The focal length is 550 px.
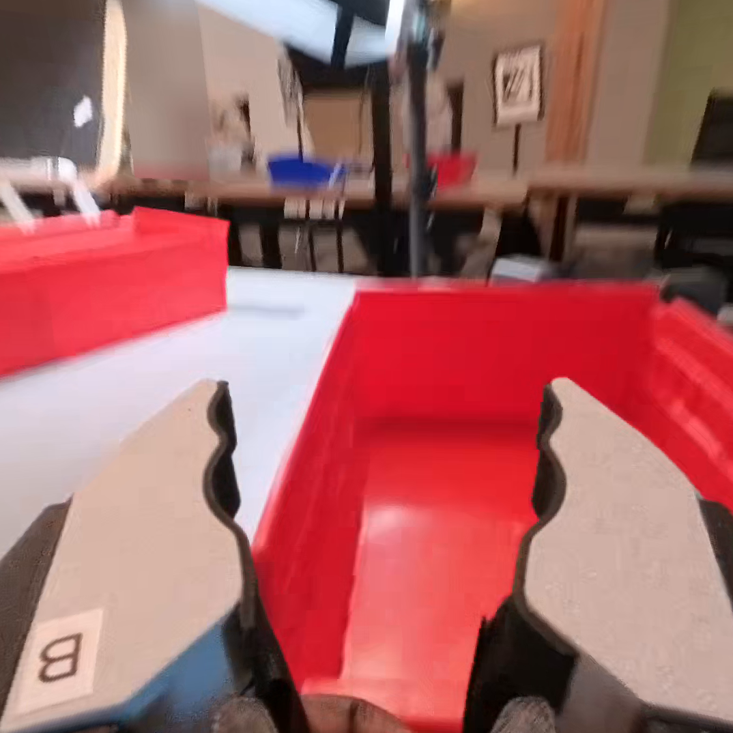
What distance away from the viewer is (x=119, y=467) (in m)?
0.097

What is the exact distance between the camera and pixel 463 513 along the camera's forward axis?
0.316 m

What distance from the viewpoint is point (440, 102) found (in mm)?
2542

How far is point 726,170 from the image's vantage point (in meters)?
1.875

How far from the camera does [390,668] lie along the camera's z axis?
8.72 inches

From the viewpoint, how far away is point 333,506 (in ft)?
0.822

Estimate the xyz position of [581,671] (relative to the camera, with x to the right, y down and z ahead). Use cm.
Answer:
(2.6, 3.6, 6.0)

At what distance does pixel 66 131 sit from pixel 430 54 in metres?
0.484

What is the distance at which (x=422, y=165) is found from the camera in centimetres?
75.5

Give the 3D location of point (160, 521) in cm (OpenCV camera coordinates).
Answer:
(-3.1, 2.4, 8.4)

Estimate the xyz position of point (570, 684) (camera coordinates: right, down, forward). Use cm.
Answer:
(2.5, 3.9, 6.2)

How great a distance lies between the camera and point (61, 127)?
78.5 centimetres

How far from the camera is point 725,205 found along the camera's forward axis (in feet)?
5.560
